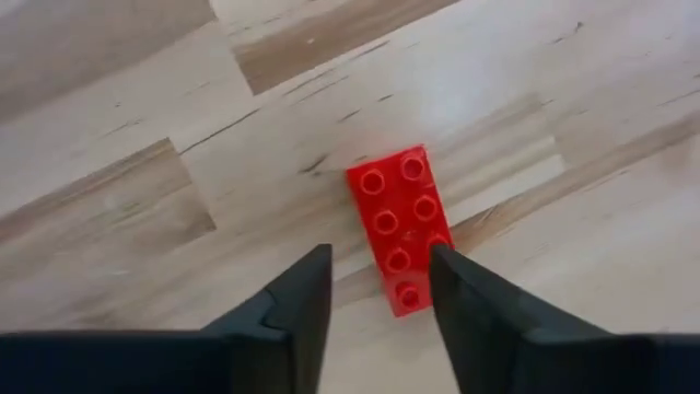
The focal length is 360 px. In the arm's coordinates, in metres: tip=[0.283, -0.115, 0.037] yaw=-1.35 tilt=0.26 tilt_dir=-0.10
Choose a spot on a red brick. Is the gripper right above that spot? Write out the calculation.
Red brick: pixel (399, 228)
Going straight down, the gripper lands at: (369, 236)
Gap right in the image ~ 0.012 m
Gap up in the image ~ 0.003 m
Image right, in the arm's axes = (cos(yaw), sin(yaw)) = (cos(-1.35), sin(-1.35)) = (0.219, -0.976)
Image up, in the arm's axes = (-sin(yaw), cos(yaw)) = (0.976, 0.219)
Move = gap right * image right + gap up * image up = 0.012 * (0.219, -0.976) + 0.003 * (0.976, 0.219) = (0.006, -0.011) m
Target = tip + move = (0.283, -0.115) + (0.006, -0.011) = (0.289, -0.126) m
Distance to move = sqrt(0.006**2 + (-0.011)**2) = 0.013 m
Lined up (within 0.02 m)? 0.013 < 0.02, so yes
